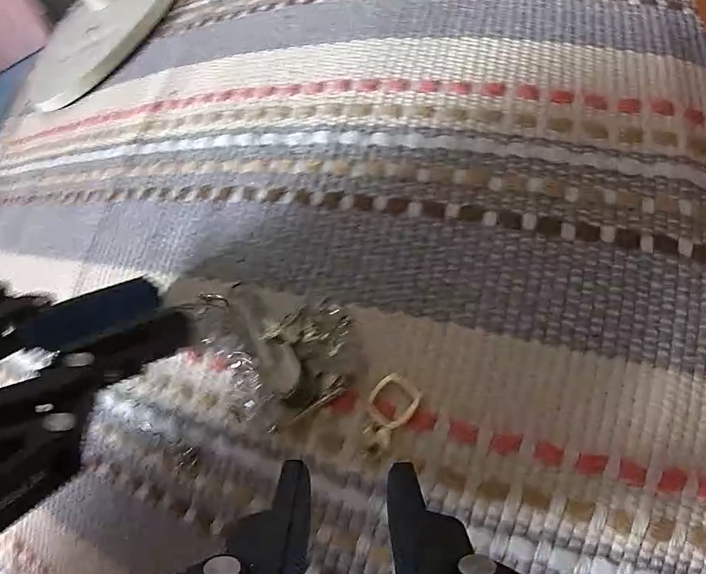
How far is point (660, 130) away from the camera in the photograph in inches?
5.57

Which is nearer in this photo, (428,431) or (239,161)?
(428,431)

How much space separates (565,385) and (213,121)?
19.3cm

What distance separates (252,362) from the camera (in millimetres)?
164

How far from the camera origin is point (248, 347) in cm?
16.8

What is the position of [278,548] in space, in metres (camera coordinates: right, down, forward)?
(-0.014, 0.049, 0.082)

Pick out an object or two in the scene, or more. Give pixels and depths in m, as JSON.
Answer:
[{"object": "gold earring", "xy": [394, 404], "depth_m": 0.144}]

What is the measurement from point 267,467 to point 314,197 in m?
0.100

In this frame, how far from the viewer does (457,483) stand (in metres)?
0.129

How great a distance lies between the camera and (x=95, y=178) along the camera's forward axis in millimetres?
248

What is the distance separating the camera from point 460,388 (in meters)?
0.139

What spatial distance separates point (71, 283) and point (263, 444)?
0.148 m

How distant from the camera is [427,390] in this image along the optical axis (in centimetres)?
14.2

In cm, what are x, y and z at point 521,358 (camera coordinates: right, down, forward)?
(5.0, 2.0, 13.6)

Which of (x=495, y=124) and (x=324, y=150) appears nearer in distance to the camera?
(x=495, y=124)

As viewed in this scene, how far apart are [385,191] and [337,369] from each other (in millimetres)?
65

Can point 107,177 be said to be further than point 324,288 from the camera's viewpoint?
Yes

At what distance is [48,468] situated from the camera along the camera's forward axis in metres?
0.098
